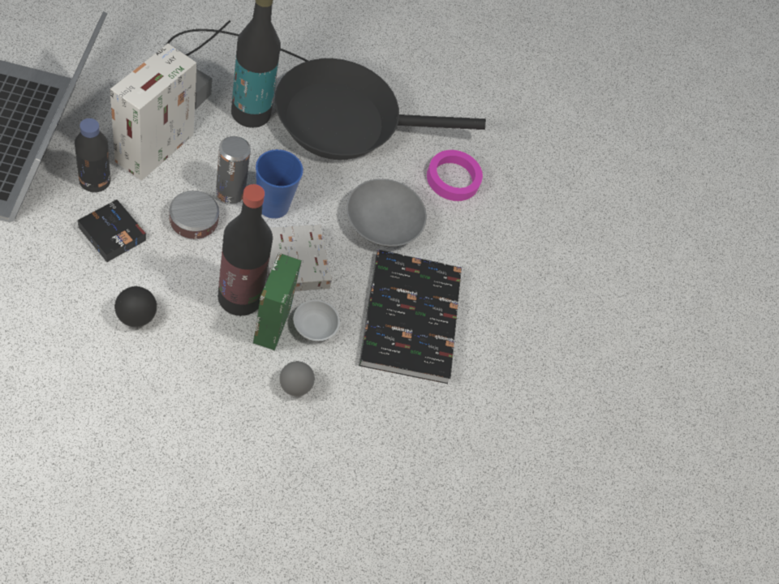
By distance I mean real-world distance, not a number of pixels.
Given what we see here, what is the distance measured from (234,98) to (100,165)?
0.294m

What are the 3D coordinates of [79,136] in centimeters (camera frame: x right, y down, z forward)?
(-51.2, -25.6, 161.1)

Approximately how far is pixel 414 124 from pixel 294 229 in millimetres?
344

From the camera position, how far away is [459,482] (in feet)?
5.144

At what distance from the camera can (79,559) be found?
1.394 m

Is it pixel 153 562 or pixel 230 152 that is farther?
pixel 230 152

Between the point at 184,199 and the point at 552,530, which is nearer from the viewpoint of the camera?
the point at 552,530

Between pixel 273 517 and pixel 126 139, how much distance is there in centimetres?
68.7

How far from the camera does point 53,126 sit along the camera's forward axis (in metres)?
1.516

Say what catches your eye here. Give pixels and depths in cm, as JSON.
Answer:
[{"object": "can", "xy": [194, 214], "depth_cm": 168.3}, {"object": "ball", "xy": [135, 307], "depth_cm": 154.2}]

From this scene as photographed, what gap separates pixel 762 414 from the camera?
1.747 meters

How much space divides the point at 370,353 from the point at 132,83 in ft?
1.935

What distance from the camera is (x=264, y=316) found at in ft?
5.037

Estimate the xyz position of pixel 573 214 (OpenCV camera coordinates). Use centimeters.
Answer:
(35.7, -15.0, 189.5)

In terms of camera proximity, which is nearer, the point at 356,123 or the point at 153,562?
the point at 153,562

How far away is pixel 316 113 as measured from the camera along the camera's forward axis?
1.890 m

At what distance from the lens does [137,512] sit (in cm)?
144.3

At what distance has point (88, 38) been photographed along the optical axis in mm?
1878
